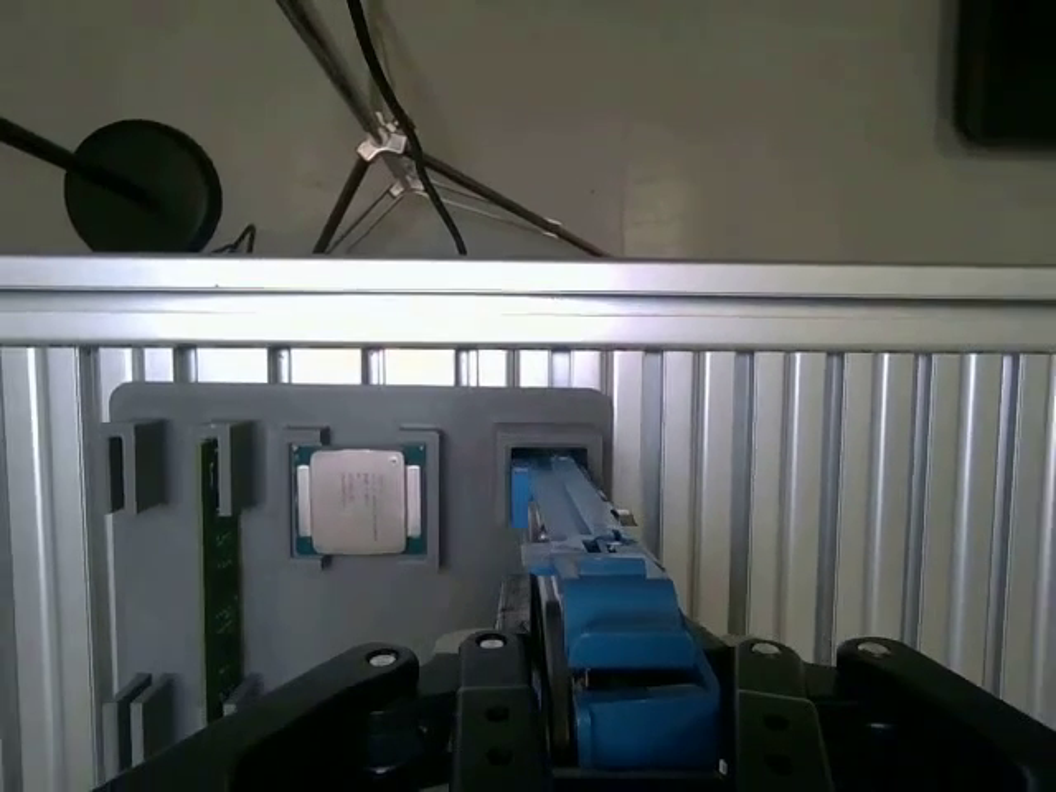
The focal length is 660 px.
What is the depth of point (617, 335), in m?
0.28
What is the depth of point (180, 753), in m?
0.08
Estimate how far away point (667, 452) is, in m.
0.29
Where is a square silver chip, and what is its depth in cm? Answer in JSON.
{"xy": [357, 482], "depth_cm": 26.3}
